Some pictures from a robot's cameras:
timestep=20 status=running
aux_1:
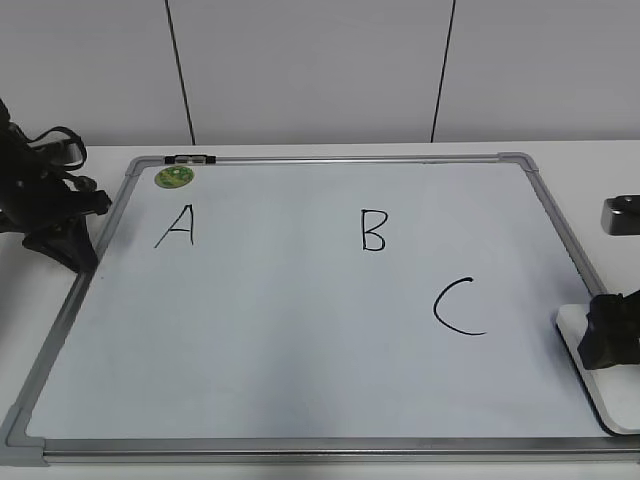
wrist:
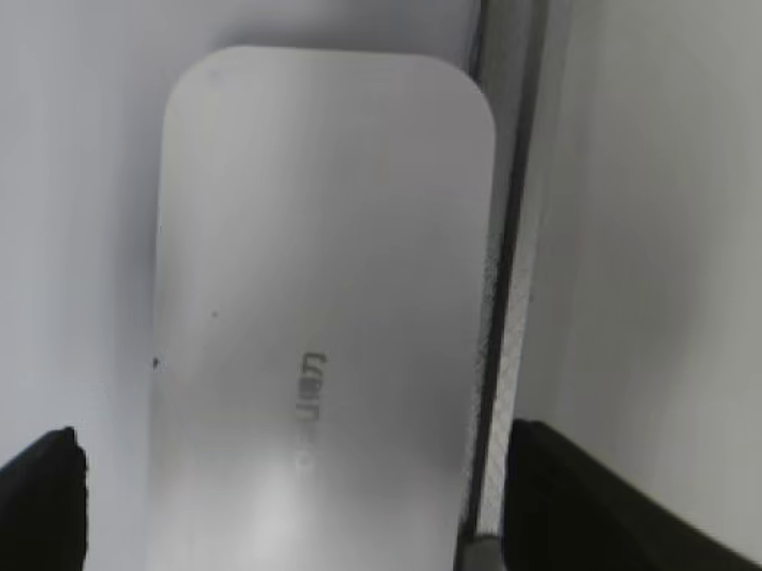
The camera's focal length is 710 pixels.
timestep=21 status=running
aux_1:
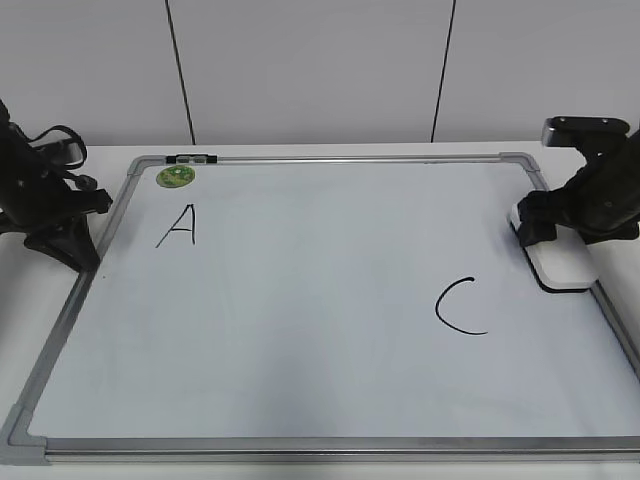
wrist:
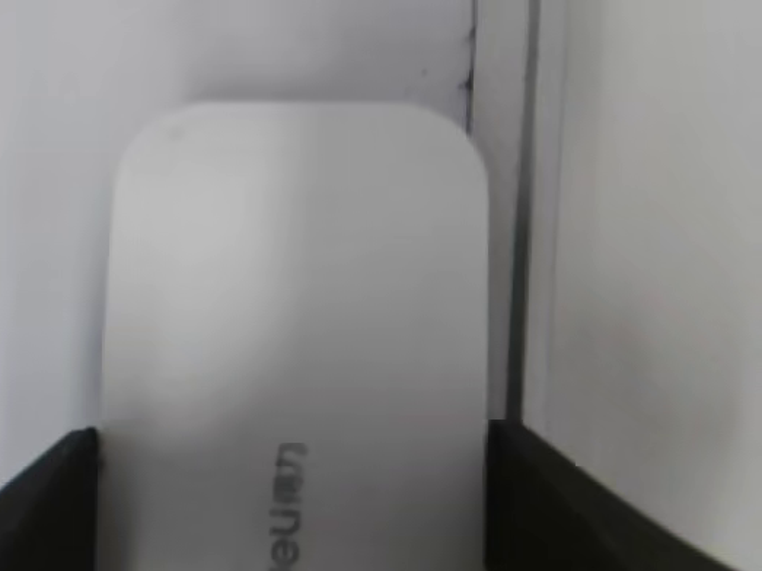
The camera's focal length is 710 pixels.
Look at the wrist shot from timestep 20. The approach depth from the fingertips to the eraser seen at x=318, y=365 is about 2.0 cm.
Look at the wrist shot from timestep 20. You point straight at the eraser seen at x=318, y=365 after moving 0.5 cm to the right and 1.0 cm up.
